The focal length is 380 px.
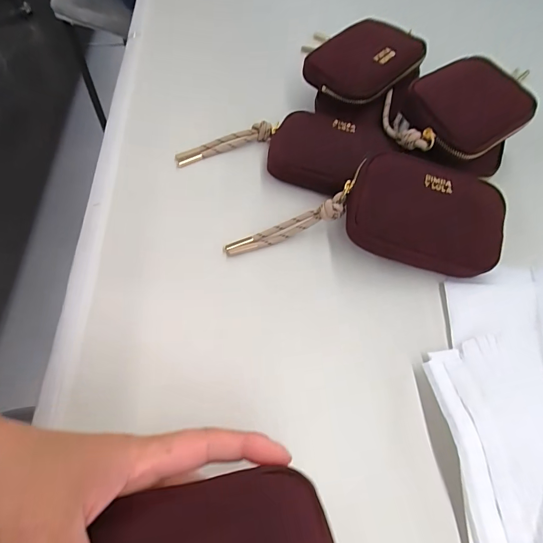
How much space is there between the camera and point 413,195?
284 millimetres

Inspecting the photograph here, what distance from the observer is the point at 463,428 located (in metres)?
0.22

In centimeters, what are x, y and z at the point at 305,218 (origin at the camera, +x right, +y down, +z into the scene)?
(2.8, -4.3, 30.5)

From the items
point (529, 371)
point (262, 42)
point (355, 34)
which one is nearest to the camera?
point (529, 371)

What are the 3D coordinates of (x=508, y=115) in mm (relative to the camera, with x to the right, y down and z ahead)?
(199, -131, 316)

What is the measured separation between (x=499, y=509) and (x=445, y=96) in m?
0.30

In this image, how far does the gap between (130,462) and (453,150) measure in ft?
1.02

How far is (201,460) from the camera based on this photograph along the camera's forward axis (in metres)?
0.18

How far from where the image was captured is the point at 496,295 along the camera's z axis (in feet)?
0.90

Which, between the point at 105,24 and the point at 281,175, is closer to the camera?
the point at 281,175

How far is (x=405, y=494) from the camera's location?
0.835 feet

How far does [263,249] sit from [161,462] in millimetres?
178

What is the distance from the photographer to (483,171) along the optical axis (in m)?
0.32

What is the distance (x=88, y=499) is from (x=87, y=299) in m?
0.16

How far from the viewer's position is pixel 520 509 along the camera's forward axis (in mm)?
201

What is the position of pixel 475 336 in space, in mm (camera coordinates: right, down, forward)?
(139, 44, 256)

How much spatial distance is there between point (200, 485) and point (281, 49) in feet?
2.88

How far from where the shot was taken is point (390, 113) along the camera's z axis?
1.152ft

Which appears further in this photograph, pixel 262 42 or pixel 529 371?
pixel 262 42

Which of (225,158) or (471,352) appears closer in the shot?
(471,352)

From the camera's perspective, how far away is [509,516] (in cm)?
20.1

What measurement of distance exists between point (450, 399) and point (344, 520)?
0.12 meters

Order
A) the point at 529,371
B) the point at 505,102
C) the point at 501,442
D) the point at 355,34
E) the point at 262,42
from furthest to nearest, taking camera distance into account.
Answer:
the point at 262,42
the point at 355,34
the point at 505,102
the point at 529,371
the point at 501,442
